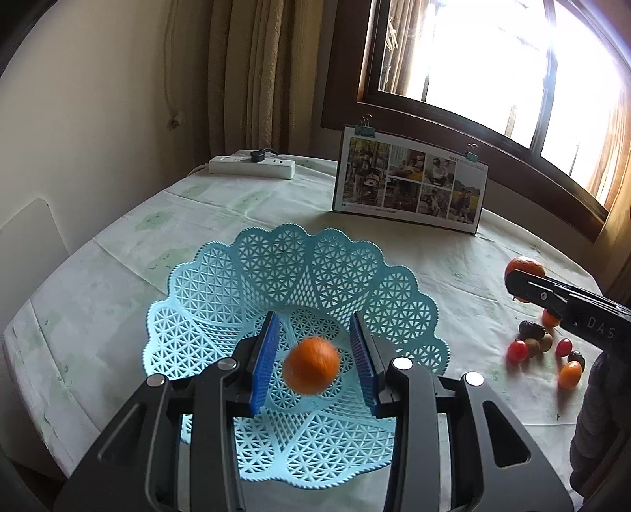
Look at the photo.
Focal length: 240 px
In this photo, of the pale blue lattice basket seen at [276, 268] and the spot at pixel [342, 80], the more distant one is the spot at pixel [342, 80].
Checking the photo board seen at [410, 181] against the spot at pixel [385, 388], the one with less depth is the spot at pixel [385, 388].
Comparing the pale tablecloth seen at [118, 252] with the small blurred orange seen at [312, 364], the nearer to the camera is the small blurred orange.
